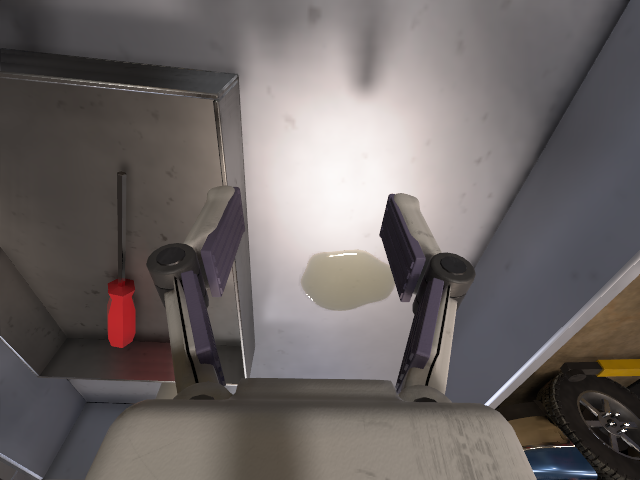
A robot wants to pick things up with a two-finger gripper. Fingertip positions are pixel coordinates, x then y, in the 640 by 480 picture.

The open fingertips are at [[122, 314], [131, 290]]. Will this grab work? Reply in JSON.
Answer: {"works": false, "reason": "too_narrow"}

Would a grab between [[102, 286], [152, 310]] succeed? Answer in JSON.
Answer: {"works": true}

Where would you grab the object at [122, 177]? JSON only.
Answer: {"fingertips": [[109, 267], [141, 274]]}

